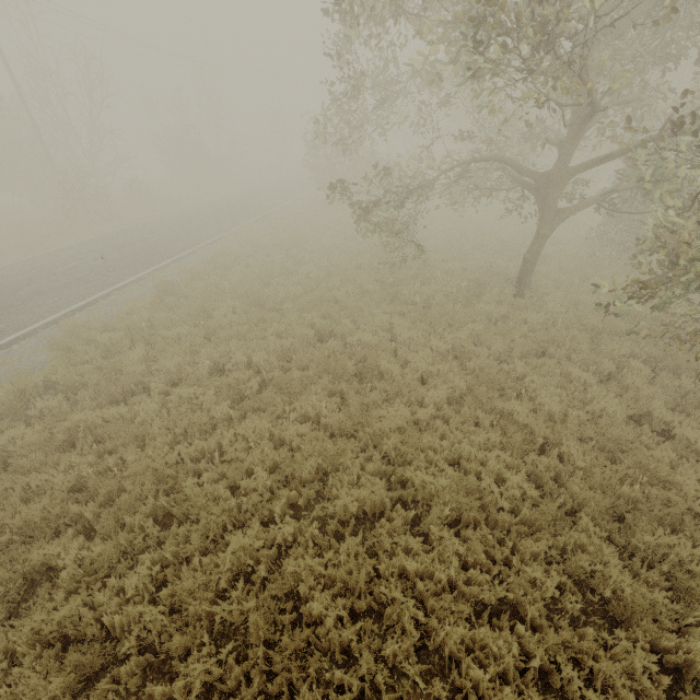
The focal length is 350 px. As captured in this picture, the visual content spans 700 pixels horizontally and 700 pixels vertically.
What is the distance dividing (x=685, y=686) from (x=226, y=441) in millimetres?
6576

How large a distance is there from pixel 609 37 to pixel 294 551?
40.9 ft

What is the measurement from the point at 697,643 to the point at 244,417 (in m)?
7.34

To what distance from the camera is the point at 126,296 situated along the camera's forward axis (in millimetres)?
12773

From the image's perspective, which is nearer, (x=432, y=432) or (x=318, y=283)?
(x=432, y=432)

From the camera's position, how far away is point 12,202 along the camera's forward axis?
29.1 meters

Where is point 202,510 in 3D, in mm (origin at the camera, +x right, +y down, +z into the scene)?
(-2202, 2398, 5238)

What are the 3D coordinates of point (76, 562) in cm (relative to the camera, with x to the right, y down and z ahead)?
(-389, 302, 496)

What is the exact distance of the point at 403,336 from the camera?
9055mm

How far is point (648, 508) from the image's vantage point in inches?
198

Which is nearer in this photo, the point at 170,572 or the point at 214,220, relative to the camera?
the point at 170,572

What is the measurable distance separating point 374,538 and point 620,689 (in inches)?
112

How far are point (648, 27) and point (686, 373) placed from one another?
26.1 ft

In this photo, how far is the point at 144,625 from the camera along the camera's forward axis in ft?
14.0

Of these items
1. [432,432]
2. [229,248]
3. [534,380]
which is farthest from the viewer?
[229,248]

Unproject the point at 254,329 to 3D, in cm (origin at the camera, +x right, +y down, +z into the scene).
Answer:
(-283, -60, 1035)

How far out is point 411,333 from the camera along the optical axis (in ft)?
29.9

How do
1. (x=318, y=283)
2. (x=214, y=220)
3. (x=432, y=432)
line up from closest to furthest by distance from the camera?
(x=432, y=432) < (x=318, y=283) < (x=214, y=220)

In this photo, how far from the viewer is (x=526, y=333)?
383 inches

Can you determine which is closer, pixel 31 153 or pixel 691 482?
pixel 691 482

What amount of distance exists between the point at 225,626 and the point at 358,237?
15.8m

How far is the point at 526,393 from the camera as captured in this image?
7.52 m

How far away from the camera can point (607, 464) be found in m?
5.71
